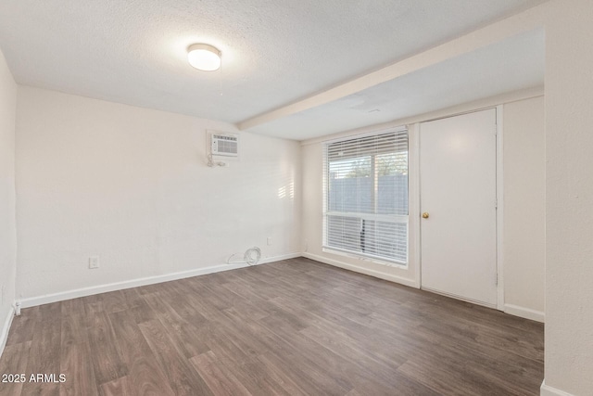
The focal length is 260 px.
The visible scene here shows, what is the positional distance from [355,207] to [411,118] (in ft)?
5.11

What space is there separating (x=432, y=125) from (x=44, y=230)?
460 centimetres

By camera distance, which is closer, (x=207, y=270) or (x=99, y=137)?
(x=99, y=137)

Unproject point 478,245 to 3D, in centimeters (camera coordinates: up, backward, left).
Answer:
(-52, -288, -200)

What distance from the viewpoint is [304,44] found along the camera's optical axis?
1.96 m

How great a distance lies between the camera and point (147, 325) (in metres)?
2.38

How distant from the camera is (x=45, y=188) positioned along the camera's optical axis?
2840 mm

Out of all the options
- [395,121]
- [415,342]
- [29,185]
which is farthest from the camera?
[395,121]

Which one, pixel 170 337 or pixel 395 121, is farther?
pixel 395 121

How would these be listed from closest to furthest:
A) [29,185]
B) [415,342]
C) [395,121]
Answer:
[415,342] → [29,185] → [395,121]

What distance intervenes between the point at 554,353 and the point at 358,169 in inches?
121

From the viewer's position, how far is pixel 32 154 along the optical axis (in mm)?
2775

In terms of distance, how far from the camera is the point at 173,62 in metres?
2.24

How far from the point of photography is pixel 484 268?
9.29 feet

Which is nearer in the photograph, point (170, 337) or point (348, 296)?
point (170, 337)

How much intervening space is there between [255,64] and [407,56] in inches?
49.7

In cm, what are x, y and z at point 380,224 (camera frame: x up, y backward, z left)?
(-40, -393, -126)

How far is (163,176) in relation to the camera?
3582 millimetres

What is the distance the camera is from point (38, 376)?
66.9 inches

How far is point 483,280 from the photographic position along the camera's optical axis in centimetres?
284

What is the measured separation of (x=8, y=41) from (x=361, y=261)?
438cm

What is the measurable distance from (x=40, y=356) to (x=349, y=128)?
4115 millimetres

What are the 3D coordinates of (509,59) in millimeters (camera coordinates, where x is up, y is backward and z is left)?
(1021, -1937, -1572)
